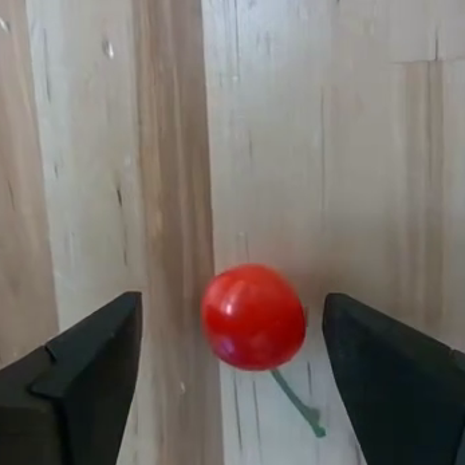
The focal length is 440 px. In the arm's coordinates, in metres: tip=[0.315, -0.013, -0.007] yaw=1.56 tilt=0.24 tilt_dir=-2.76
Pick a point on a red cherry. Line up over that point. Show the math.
Red cherry: pixel (253, 316)
Spot straight below the gripper: (243, 315)
Offset right in the image ~ 0.003 m
Offset up in the image ~ 0.003 m
Image right, in the arm's axes = (cos(yaw), sin(yaw)) = (cos(1.56), sin(1.56)) = (0.011, 1.000)
Image up, in the arm's axes = (-sin(yaw), cos(yaw)) = (-1.000, 0.011)
Move = offset right * image right + offset up * image up = 0.003 * (0.011, 1.000) + 0.003 * (-1.000, 0.011) = (-0.003, 0.003) m
Target = tip + move = (0.315, -0.013) + (-0.003, 0.003) = (0.312, -0.010) m
Distance to move = sqrt((-0.003)**2 + 0.003**2) = 0.004 m
Lined up before the move (within 0.02 m)? 0.004 < 0.02, so yes
